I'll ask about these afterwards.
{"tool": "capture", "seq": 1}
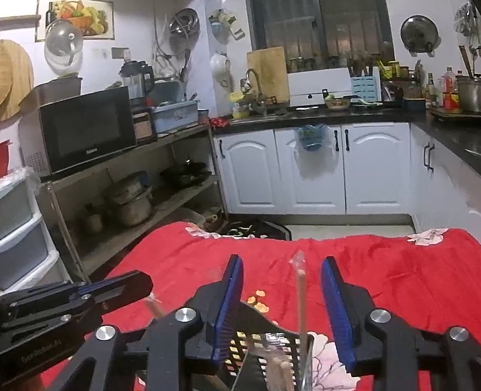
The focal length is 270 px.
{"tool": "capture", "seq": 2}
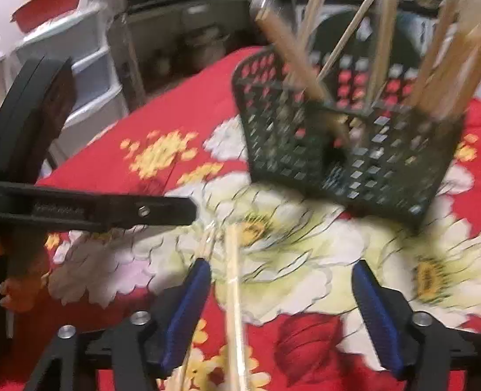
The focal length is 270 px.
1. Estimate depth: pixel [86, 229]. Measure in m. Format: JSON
{"estimate_m": 0.12}
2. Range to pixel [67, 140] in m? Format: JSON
{"estimate_m": 0.81}
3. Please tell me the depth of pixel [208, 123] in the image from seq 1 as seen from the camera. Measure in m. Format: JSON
{"estimate_m": 1.75}
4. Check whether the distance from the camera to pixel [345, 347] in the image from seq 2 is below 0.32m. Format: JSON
{"estimate": true}
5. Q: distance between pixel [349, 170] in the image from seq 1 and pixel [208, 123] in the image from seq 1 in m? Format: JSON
{"estimate_m": 0.95}
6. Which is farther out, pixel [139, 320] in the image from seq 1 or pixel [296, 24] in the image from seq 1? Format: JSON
{"estimate": "pixel [296, 24] in the image from seq 1"}
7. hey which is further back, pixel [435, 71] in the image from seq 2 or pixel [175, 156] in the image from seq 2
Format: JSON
{"estimate": "pixel [175, 156] in the image from seq 2"}
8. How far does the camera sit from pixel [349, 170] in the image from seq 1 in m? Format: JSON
{"estimate_m": 1.53}
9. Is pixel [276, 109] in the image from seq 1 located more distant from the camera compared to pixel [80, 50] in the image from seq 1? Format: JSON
{"estimate": true}
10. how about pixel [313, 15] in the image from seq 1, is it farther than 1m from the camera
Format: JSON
{"estimate": true}
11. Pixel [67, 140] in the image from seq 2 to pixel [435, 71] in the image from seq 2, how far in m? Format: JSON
{"estimate_m": 1.02}
